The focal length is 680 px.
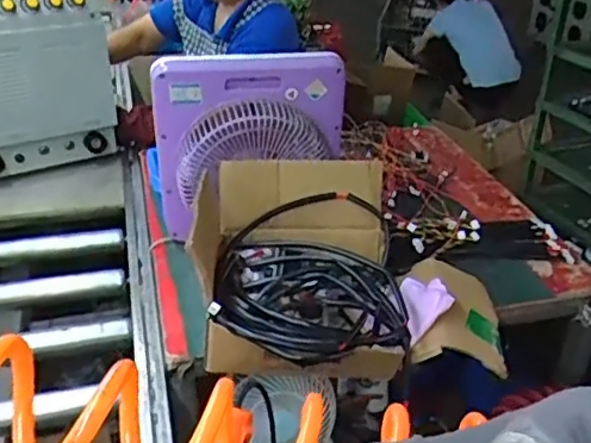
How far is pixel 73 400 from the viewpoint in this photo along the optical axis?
100.3cm

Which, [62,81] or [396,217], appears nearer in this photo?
[396,217]

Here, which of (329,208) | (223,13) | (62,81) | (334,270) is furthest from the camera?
(223,13)

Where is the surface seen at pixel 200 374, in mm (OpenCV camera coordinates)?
(-138, 225, 1010)

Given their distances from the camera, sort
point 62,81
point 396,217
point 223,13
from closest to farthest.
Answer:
point 396,217, point 62,81, point 223,13

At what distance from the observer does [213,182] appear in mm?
1087

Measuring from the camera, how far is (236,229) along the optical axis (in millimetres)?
1125

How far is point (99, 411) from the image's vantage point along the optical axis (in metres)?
0.272

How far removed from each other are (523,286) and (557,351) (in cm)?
16.3

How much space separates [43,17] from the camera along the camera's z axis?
135.2 centimetres

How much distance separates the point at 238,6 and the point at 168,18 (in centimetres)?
23.1

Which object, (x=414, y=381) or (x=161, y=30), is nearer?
(x=414, y=381)

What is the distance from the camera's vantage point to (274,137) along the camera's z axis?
108.2 cm

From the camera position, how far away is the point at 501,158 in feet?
8.692

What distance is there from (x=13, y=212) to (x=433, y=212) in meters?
0.826

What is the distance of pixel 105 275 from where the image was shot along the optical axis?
1230mm

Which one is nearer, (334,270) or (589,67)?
(334,270)

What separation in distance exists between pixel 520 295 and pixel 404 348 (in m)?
0.312

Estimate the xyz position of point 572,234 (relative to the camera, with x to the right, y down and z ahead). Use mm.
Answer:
(594, 27, 1426)

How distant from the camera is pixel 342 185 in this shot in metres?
1.106

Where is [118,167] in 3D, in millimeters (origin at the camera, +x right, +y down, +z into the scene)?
(-382, -118, 1507)

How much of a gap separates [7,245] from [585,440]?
4.214ft

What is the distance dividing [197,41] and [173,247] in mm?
729
